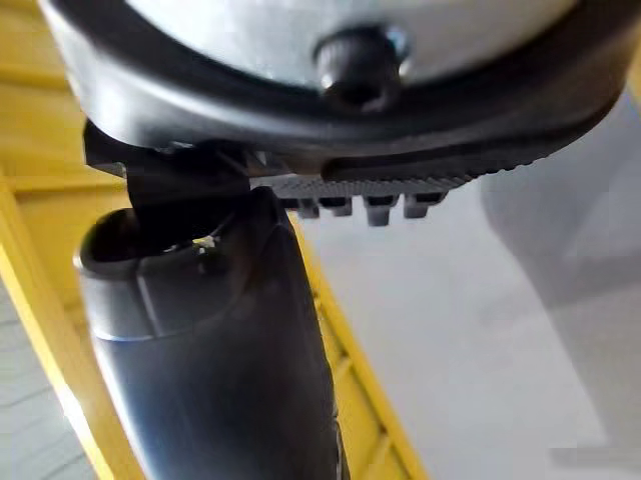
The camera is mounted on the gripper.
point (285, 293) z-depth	6.6 centimetres
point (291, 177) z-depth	7.7 centimetres
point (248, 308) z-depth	6.0 centimetres
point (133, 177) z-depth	6.4 centimetres
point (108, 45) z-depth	4.5 centimetres
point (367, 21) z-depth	4.5 centimetres
